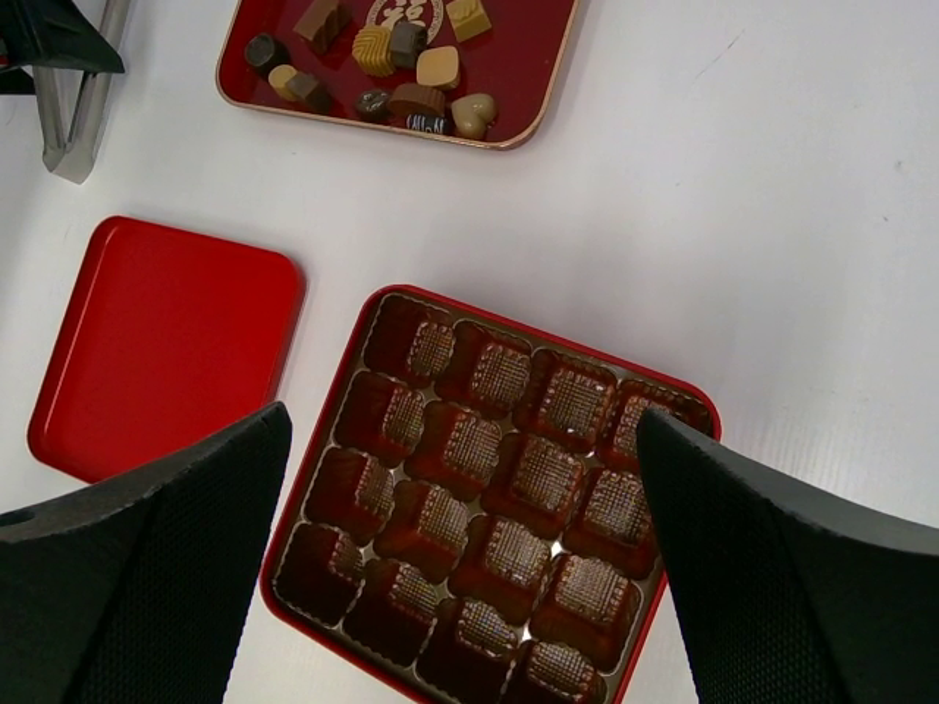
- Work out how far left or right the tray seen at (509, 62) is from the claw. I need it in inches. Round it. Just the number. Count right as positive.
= +1
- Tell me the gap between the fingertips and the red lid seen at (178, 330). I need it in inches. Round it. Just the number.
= 13
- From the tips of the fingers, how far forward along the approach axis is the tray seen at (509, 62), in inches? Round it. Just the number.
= 11
